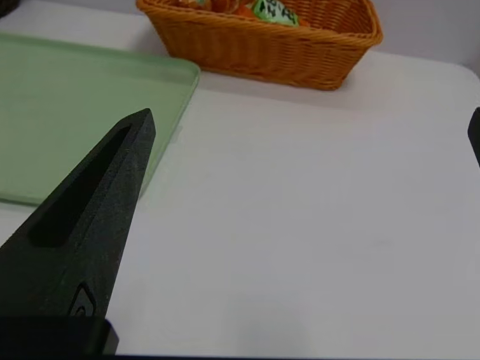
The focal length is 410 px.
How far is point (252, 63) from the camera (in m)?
0.52
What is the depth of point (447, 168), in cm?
43.0
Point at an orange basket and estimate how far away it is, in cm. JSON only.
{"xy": [238, 46], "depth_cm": 49.5}
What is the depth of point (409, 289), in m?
0.30
